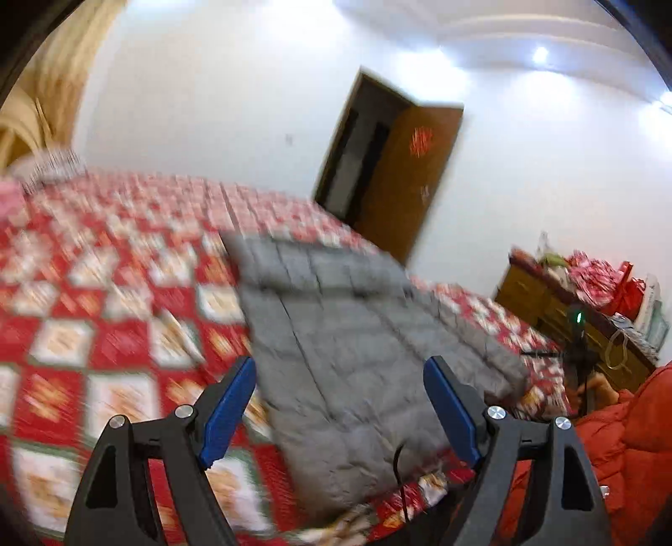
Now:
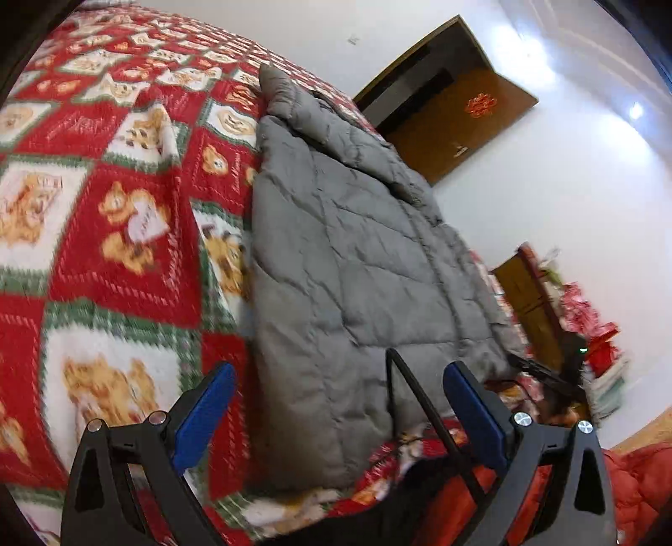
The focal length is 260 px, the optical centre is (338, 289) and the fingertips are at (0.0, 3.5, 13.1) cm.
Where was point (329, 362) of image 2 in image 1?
[321, 444]
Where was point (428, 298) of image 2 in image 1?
[402, 373]
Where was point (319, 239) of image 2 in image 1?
[302, 373]
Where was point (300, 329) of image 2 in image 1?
[299, 431]
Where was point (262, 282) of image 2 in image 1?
[272, 413]
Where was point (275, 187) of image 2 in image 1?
[264, 352]
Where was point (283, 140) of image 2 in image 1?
[258, 306]
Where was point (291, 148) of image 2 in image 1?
[266, 309]
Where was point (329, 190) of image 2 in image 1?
[303, 327]
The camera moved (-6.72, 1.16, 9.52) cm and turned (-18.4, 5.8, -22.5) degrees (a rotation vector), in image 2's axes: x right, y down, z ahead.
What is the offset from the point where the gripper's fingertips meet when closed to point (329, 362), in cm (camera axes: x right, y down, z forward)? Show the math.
In image 1: (321, 444)
Lens distortion: too large to triangulate
Depth ≈ 12.8 cm
Right of the camera = (x − centre x) × depth / focal length = (329 − 338) × 12.8 / 260 = -0.4 cm
Down from the camera = (y − centre y) × depth / focal length = (362 − 289) × 12.8 / 260 = 3.6 cm
Offset = (right, down, depth) − fingertips = (-0.4, 3.6, 12.8) − (0.0, 3.5, 13.1) = (-0.4, 0.1, -0.3) cm
Is that point where the fingertips would close? yes
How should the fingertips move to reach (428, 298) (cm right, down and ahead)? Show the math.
In image 1: (402, 373)
Lens distortion: small
With the camera's turn undone = (402, 373) rotated by (18.4, -5.8, 22.5) degrees = (354, 300)
Disparity in x = 354 − 428 = -74 px
Pixels from centre = 354 − 338 = 16 px
Depth = (focal length × move right − pixels from centre × move ahead) / disparity = (260 × (-6.72) − 16 × 9.52) / (-74) = (-1747.2 − 152.32) / (-74) = -1899.52 / (-74) = 25.7 cm
Right of the camera ≈ 9.3 cm
Down from the camera ≈ 0.9 cm
Offset = (right, down, depth) − fingertips = (9.3, 0.9, 25.7) − (0.0, 3.5, 13.1) = (9.3, -2.6, 12.6) cm
Is that point where the fingertips would close? no
